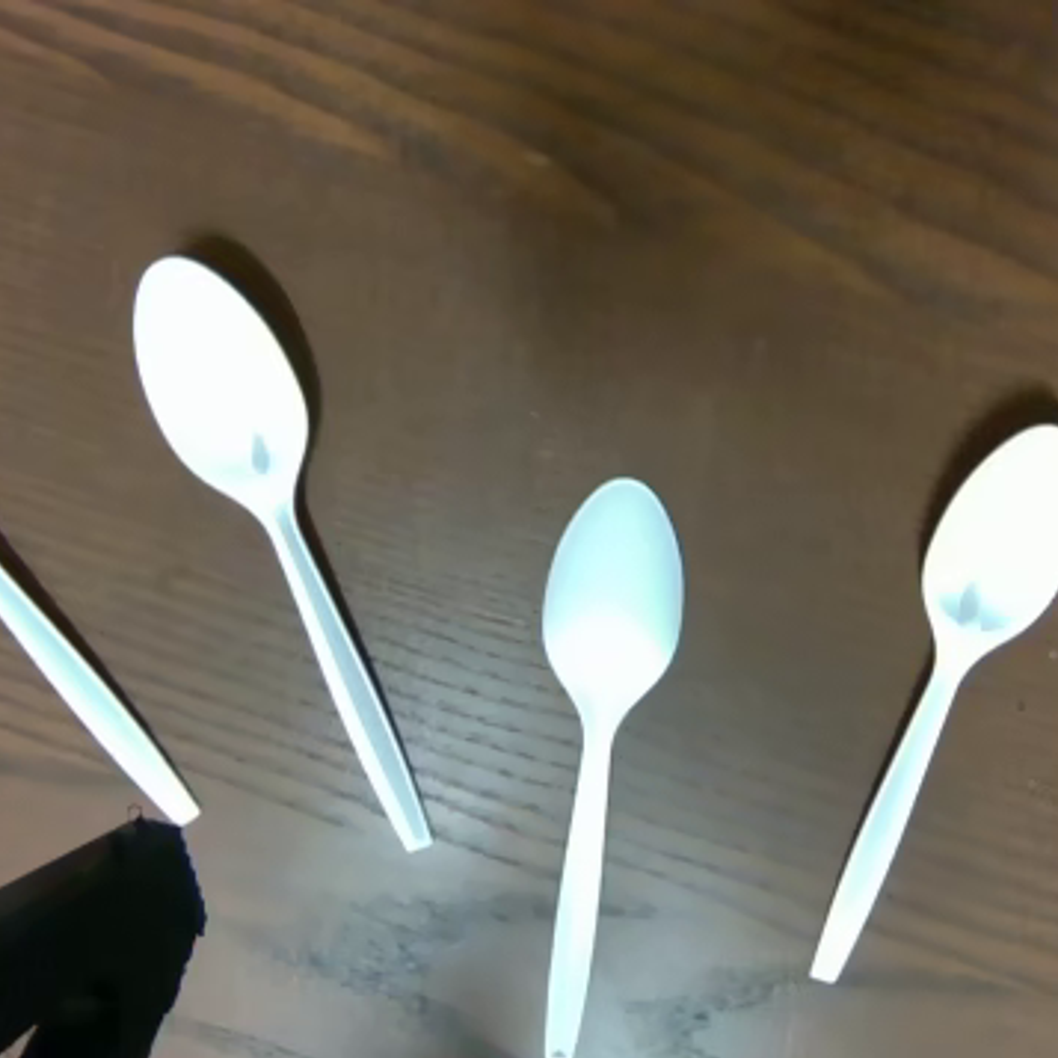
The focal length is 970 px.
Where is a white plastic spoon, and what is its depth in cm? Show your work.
Pixel: (214, 366)
Edge pixels: (158, 262), (402, 750)
Apparent span = √((402 - 158)² + (750 - 262)²) = 546 px
Actual span ≈ 14.1 cm
Depth = focal length · actual span / apparent span = 970 · 14.1 / 546 = 25.0 cm
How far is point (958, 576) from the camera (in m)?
0.257
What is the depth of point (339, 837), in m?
0.271
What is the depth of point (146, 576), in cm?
26.1
